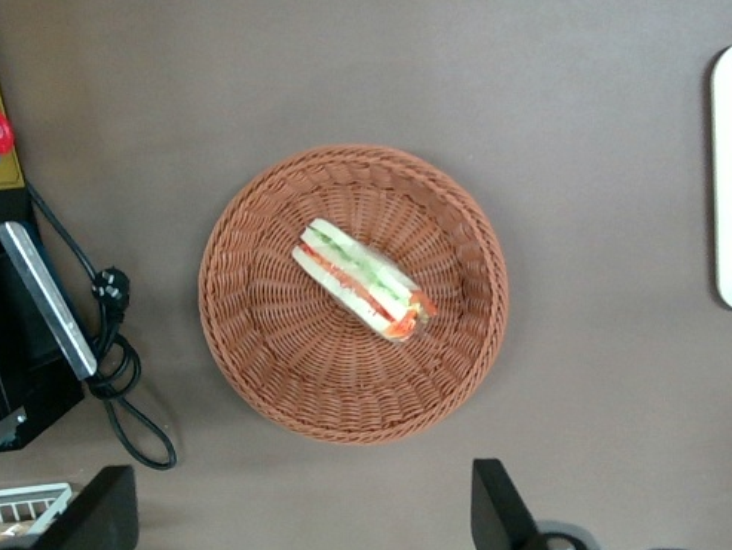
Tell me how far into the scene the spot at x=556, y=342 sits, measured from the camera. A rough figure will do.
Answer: 60 cm
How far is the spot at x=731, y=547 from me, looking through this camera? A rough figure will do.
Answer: 64 cm
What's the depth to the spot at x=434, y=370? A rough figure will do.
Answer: 59 cm
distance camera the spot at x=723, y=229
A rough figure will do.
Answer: 57 cm
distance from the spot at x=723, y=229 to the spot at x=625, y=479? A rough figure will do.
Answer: 29 cm
